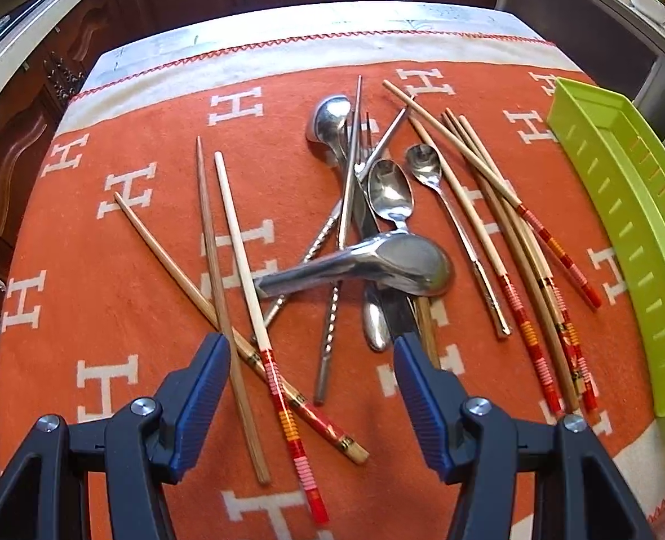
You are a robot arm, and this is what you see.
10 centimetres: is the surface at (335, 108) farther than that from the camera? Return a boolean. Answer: True
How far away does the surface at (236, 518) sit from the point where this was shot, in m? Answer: Around 0.132 metres
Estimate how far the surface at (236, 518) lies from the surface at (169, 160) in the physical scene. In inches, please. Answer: Around 9.2 inches
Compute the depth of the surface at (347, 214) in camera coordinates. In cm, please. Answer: Around 20.1 centimetres
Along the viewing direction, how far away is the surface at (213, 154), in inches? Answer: Around 9.0 inches
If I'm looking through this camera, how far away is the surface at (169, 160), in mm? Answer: Around 227 millimetres
